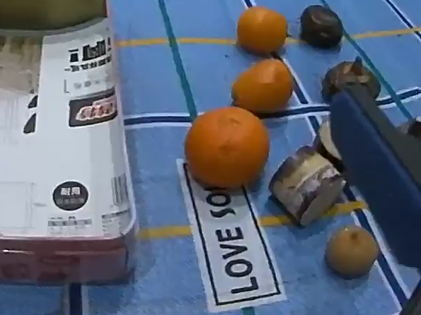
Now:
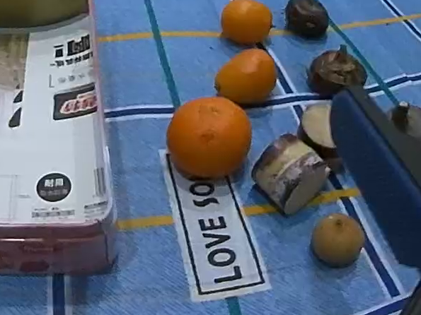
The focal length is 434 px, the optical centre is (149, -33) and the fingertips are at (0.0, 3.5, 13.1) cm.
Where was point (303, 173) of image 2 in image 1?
[321, 186]
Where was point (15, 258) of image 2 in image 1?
[34, 269]
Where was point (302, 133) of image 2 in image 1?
[319, 145]
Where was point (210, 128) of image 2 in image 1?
[229, 139]
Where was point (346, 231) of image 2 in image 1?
[361, 243]
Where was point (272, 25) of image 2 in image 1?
[287, 34]
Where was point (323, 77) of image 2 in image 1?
[338, 88]
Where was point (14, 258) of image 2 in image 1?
[32, 269]
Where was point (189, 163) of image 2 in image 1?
[207, 173]
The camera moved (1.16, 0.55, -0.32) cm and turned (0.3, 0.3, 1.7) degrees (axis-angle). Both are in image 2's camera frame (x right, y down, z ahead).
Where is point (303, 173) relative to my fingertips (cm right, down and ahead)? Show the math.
Match in image 1: (321, 186)
Lens distortion: too large to triangulate
Estimated depth ≈ 18.6 cm
Right of the camera ≈ 7.6 cm
Down from the camera ≈ 10.1 cm
From the fingertips = (right, down, depth) - fingertips = (7.6, 10.1, 18.6) - (0.0, 3.5, 13.1) = (7.6, 6.6, 5.5) cm
Is that point where the fingertips would close? no
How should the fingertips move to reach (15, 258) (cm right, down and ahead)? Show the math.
Match in image 1: (34, 269)
Lens distortion: too large to triangulate
Estimated depth ≈ 15.1 cm
Right of the camera ≈ -5.8 cm
Down from the camera ≈ 12.7 cm
From the fingertips = (right, down, depth) - fingertips = (-5.8, 12.7, 15.1) - (0.0, 3.5, 13.1) = (-5.8, 9.2, 2.0) cm
Is that point where the fingertips would close? no
